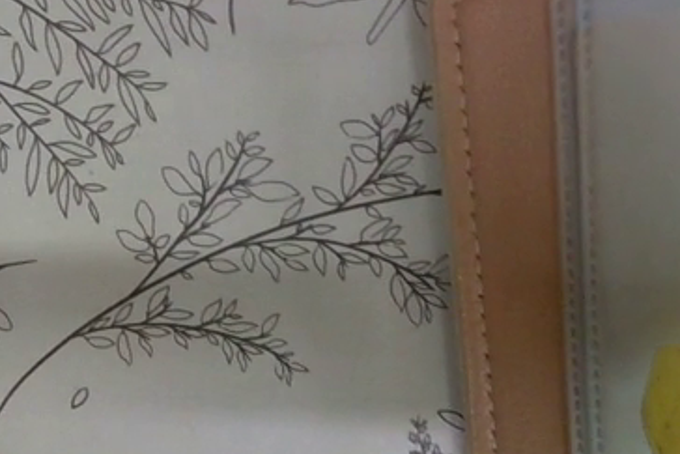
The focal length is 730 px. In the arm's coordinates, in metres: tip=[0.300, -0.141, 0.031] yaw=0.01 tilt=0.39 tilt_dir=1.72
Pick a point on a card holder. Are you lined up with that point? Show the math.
Card holder: at (505, 64)
Going straight down, the gripper lands at: (287, 339)
Gap right in the image ≈ 0.030 m
Gap up in the image ≈ 0.042 m
Image right, in the arm's axes = (cos(yaw), sin(yaw)) = (cos(0.01), sin(0.01)) = (1.000, 0.010)
Image up, in the arm's axes = (-sin(yaw), cos(yaw)) = (-0.010, 1.000)
Move = gap right · image right + gap up · image up = 0.030 · (1.000, 0.010) + 0.042 · (-0.010, 1.000) = (0.030, 0.042) m
Target = tip + move = (0.300, -0.141) + (0.030, 0.042) = (0.330, -0.099) m
Length of the move = √(0.030² + 0.042²) = 0.052 m
Lined up (within 0.02 m)? 0.052 ≥ 0.02, so no
